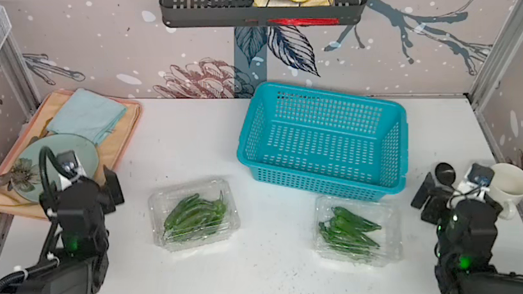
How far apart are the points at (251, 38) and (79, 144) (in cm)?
48.9
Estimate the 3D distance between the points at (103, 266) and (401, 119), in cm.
71.8
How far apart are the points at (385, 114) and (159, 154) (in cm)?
53.4
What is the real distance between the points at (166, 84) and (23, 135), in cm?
37.7
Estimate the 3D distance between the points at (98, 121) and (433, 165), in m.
0.813
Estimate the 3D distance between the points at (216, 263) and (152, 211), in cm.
16.8
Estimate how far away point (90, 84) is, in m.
1.226
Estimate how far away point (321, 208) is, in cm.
96.3
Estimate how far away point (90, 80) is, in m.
1.219
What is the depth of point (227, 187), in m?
0.975
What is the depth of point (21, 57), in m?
1.154
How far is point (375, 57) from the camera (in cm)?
118.3
